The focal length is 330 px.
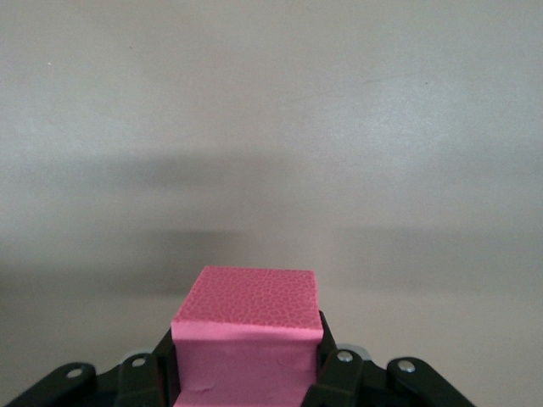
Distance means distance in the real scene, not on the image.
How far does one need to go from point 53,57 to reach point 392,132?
0.323 meters

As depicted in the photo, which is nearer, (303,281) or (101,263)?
(303,281)

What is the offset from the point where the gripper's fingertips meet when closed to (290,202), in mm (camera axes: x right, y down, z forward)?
(27, -62, 154)

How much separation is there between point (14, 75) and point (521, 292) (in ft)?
1.756

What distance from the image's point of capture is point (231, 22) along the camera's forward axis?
0.292m

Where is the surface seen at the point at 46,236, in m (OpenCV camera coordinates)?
(-0.234, 0.033, 0.334)

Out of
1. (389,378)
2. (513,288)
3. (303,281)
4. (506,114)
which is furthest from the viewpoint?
(513,288)

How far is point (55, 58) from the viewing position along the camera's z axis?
0.303 metres

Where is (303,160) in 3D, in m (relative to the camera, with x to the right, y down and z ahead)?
(0.028, -0.042, 0.311)

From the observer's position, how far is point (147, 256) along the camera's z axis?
33.3 cm

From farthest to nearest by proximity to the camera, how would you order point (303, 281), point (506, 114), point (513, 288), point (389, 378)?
point (513, 288) → point (506, 114) → point (303, 281) → point (389, 378)

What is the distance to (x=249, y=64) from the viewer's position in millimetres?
297

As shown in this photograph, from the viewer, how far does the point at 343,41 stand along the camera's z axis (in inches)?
11.44

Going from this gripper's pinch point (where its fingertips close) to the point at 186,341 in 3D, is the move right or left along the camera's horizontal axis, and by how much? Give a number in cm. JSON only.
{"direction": "left", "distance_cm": 2.2}

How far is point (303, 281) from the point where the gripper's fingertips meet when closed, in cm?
3.3

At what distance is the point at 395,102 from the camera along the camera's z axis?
0.298 m

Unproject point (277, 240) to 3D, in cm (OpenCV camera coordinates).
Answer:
(0.4, 3.5, 32.5)

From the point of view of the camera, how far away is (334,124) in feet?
0.996

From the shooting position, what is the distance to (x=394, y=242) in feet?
1.054

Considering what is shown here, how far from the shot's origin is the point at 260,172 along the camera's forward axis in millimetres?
314

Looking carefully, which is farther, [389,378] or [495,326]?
[495,326]

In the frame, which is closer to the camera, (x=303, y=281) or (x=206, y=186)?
(x=303, y=281)

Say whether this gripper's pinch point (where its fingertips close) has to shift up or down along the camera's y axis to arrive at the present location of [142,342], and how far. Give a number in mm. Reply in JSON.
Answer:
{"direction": "down", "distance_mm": 88}

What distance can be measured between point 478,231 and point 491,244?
20 mm

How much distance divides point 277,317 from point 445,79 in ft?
0.897

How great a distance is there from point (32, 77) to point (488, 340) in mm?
520

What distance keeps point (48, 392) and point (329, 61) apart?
0.967ft
